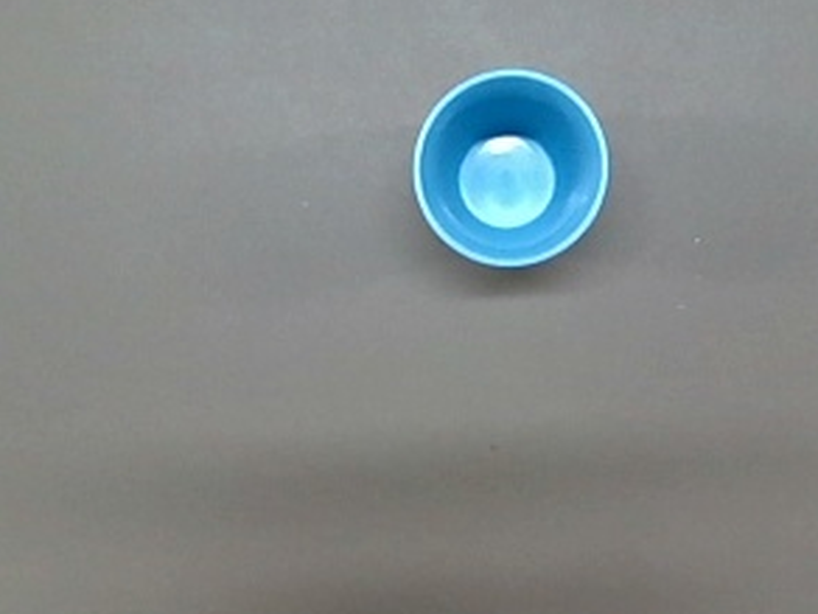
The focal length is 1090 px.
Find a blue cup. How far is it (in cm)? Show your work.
Position in the image: (511, 149)
Opposite edges: (511, 71), (511, 264)
Apparent size = 264 - 71 = 193 px
Actual size ≈ 8.9 cm
Distance from the camera = focal length × actual size / apparent size = 1090 × 8.9 / 193 = 50.3 cm
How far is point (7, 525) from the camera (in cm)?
58.4
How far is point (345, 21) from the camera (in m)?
0.535
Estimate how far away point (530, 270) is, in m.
0.555
